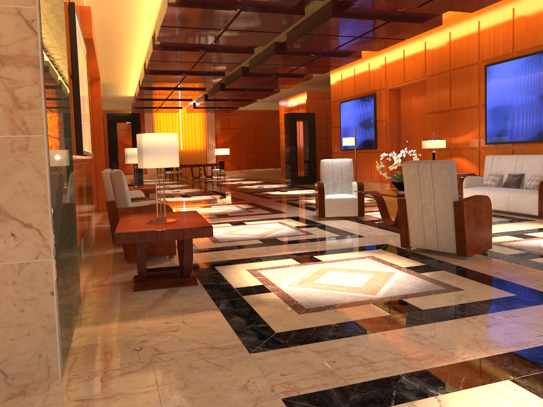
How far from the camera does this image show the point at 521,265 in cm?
425

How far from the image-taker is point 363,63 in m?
12.9

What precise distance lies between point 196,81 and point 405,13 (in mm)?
7384

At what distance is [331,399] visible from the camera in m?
2.04

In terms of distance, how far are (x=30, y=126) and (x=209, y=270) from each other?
2514 millimetres

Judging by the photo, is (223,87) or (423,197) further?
(223,87)

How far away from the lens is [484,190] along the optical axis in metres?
7.87

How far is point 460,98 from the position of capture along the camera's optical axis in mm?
9317

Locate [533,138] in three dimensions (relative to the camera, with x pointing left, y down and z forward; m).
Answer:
(-4.28, -0.75, 7.68)

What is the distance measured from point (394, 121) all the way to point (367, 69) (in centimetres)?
173

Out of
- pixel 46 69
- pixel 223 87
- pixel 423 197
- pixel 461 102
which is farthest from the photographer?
pixel 223 87

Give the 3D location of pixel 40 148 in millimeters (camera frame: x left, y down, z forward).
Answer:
(1102, -174, 2237)

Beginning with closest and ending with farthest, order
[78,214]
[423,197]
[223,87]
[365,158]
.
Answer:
1. [78,214]
2. [423,197]
3. [365,158]
4. [223,87]

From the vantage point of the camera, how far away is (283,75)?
13.5 meters

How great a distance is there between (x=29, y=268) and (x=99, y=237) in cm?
444

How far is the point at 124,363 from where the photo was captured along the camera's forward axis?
2.46 metres

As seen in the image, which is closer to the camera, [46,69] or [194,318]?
[46,69]

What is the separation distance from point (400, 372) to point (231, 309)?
1356mm

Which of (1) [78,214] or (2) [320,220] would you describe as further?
(2) [320,220]

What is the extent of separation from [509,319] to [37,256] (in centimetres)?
272

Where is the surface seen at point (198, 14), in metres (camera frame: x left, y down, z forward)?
(1.13, -2.65, 7.30)

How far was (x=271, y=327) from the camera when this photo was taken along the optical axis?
2.92 m

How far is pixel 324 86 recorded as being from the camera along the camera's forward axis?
21.8 metres
